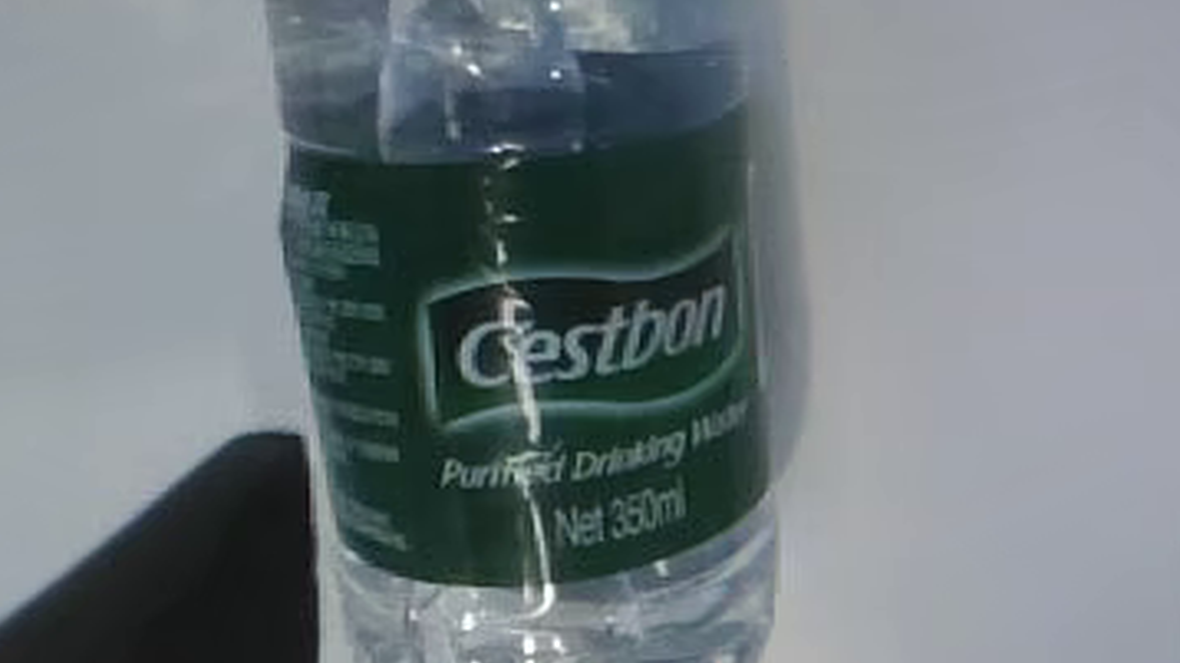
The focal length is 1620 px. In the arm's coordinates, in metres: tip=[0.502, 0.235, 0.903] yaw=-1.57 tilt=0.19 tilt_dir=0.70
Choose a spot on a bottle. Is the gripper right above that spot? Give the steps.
Bottle: pixel (529, 70)
Going straight down, the gripper lands at: (847, 141)
Offset right in the image ≈ -0.035 m
Offset up in the image ≈ 0.021 m
Image right, in the arm's axes = (cos(yaw), sin(yaw)) = (cos(-1.57), sin(-1.57)) = (0.001, -1.000)
Image up, in the arm's axes = (-sin(yaw), cos(yaw)) = (1.000, 0.001)
Move = offset right · image right + offset up · image up = -0.035 · (0.001, -1.000) + 0.021 · (1.000, 0.001) = (0.021, 0.035) m
Target = tip + move = (0.502, 0.235) + (0.021, 0.035) = (0.523, 0.270) m
Length of the move = √(0.021² + 0.035²) = 0.041 m
Lined up (within 0.02 m)? 0.041 ≥ 0.02, so no
